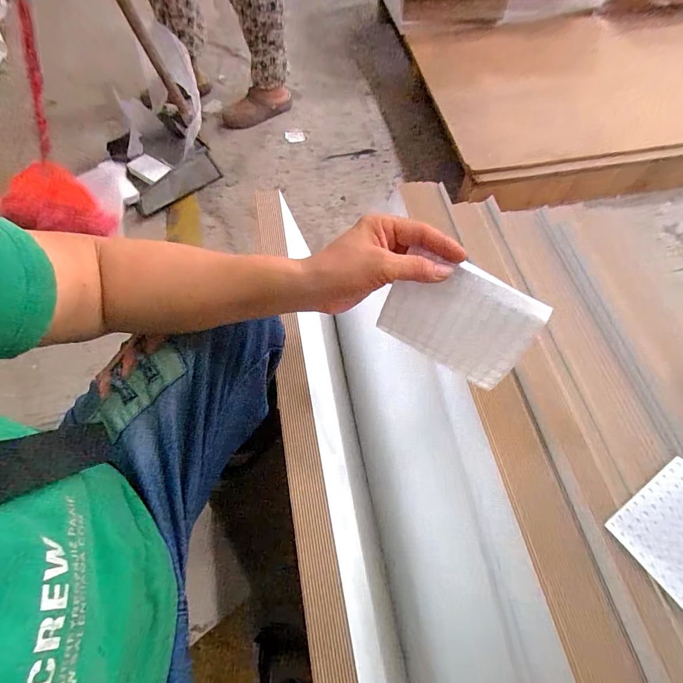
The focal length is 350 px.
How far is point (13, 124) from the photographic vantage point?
138.2 cm

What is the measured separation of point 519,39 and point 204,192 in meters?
1.208

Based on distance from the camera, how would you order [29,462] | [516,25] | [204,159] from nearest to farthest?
[29,462] < [204,159] < [516,25]

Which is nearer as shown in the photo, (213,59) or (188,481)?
(188,481)

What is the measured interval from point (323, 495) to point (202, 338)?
215mm

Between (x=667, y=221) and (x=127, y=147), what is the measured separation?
5.173ft

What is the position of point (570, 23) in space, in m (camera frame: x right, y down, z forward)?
(0.780, -1.080, 1.199)

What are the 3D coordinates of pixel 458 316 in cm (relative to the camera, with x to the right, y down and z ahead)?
(10.0, -2.1, 30.1)

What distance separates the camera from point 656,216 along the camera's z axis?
0.970 metres

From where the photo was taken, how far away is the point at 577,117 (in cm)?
127.0

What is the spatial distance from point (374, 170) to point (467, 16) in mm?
659

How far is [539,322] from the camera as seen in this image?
0.278 m

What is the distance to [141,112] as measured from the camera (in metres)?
1.073

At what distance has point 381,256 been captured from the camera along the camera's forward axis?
259 mm

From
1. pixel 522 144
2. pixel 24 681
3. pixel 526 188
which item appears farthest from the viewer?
pixel 522 144

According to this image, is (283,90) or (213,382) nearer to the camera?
(213,382)

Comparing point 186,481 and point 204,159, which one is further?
point 204,159

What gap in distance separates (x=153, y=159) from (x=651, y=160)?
137.4 centimetres

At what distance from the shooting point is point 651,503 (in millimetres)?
390

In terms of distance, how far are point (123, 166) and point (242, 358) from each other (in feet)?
3.456

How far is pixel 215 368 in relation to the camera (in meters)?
0.358

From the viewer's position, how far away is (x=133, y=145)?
106.6 centimetres

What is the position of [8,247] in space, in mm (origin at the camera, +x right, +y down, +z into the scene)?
(-214, -60, 227)
